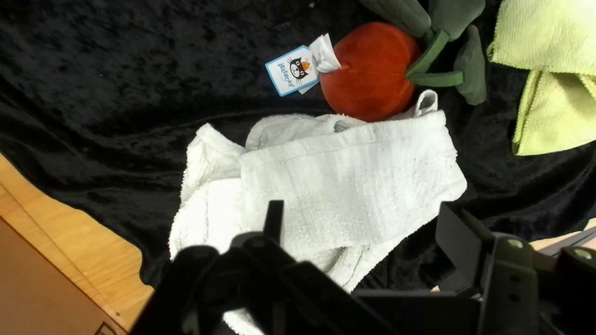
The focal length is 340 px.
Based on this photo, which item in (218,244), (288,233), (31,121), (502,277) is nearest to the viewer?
(502,277)

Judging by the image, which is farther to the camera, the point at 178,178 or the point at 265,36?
the point at 178,178

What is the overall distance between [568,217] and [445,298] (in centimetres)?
35.2

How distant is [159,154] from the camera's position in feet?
1.09

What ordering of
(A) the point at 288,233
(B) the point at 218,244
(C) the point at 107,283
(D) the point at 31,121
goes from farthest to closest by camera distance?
(C) the point at 107,283, (D) the point at 31,121, (B) the point at 218,244, (A) the point at 288,233

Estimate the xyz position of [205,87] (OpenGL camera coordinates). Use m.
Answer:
(-0.087, 0.076, -0.315)

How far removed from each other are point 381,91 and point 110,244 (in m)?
0.32

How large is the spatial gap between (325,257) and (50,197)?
28.8cm

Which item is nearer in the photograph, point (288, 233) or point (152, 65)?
point (288, 233)

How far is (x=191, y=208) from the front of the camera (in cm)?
29.3

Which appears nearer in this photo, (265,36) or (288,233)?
(288,233)

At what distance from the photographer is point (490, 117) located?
0.32m

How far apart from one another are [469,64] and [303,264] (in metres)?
0.22

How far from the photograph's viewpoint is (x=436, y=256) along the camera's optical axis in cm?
36.3

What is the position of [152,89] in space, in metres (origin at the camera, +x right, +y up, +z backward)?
(-0.136, 0.074, -0.314)

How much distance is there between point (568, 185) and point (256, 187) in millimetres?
312

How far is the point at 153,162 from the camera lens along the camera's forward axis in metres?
0.34

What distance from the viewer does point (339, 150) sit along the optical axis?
0.27m

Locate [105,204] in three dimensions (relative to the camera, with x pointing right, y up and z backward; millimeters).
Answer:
(-197, -36, -347)

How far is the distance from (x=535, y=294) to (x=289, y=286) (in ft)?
0.20

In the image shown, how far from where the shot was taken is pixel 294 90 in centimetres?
31.5

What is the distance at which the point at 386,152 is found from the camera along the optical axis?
0.26m

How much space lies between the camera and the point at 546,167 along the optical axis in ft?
1.12
